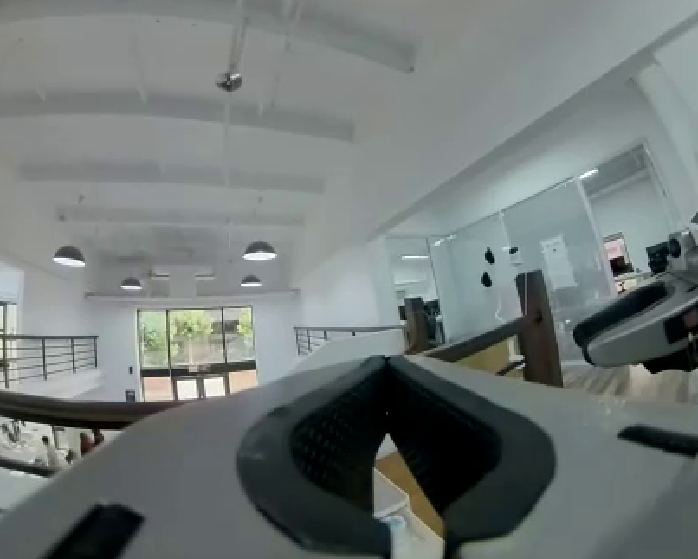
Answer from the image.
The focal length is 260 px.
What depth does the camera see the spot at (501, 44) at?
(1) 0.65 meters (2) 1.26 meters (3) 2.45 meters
2
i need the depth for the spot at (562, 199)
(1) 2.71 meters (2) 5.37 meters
1
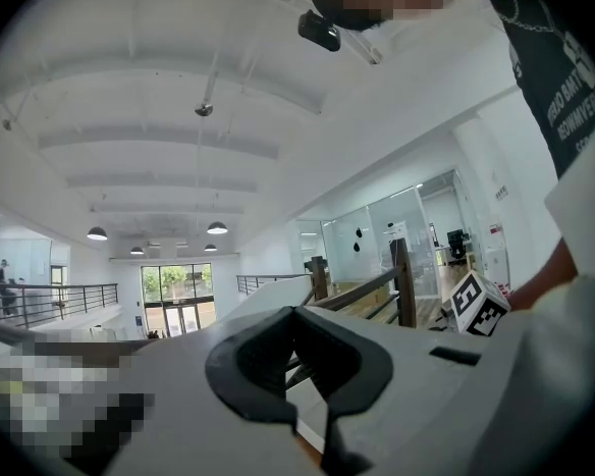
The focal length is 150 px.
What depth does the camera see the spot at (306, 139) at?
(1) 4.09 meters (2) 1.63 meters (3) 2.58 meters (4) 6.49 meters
3
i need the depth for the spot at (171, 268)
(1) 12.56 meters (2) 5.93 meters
2
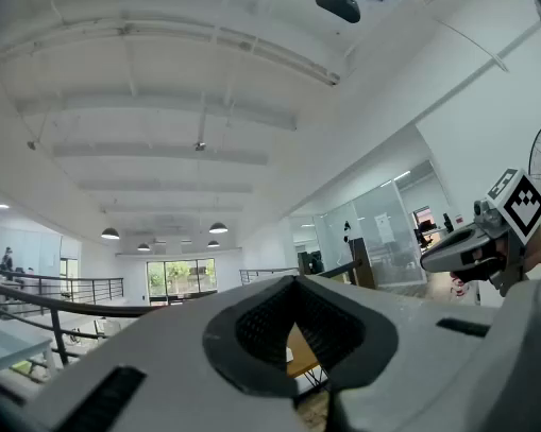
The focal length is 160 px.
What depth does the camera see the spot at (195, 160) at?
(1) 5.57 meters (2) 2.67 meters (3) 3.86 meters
3
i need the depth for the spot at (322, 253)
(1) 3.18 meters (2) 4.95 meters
2
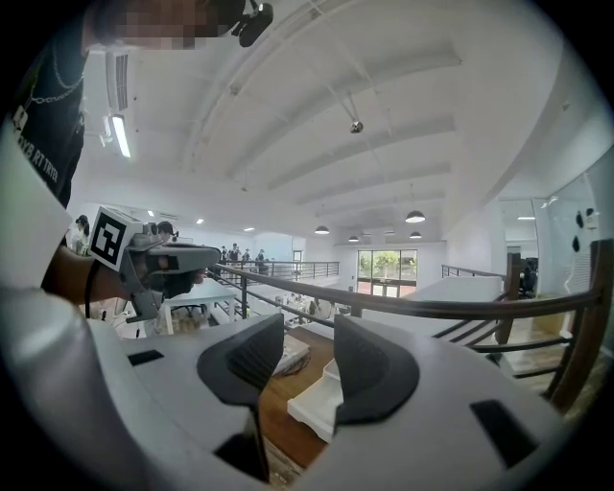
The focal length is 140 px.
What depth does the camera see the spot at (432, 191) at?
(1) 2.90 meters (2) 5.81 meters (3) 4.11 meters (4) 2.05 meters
3
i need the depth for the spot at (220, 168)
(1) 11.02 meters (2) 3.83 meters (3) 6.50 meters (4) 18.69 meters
2
